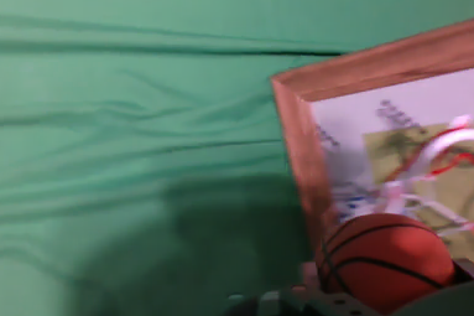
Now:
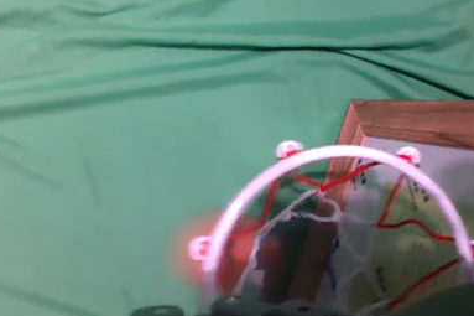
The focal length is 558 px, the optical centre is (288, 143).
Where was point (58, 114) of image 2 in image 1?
[91, 216]
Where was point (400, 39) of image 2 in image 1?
hidden
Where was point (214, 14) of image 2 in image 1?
[251, 120]
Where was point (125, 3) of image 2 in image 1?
[166, 106]
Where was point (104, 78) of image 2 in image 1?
[140, 181]
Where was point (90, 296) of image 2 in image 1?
out of view
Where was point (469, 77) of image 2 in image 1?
out of view
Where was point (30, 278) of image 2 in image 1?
out of view
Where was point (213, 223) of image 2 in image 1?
out of view
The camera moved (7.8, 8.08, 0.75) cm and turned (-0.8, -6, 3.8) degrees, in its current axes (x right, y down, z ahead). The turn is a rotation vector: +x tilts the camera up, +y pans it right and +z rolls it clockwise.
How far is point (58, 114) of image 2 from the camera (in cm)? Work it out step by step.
Same point in image 1: (91, 216)
Lens distortion: small
Without the rotation = (91, 216) rotated by (0.8, 6, -3.8) degrees = (160, 217)
Parallax in y = 217 - 114 = 103 px
Pixels from centre = 217 - 143 = 74 px
Depth = (focal length * move down - pixels from centre * move ahead) / parallax = (558 * 8.08 - 74 * 0.75) / 103 = (4508.64 - 55.5) / 103 = 4453.14 / 103 = 43.2 cm
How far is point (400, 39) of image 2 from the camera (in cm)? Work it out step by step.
Same point in image 1: hidden, so can't triangulate
Estimated depth ~ 48.6 cm
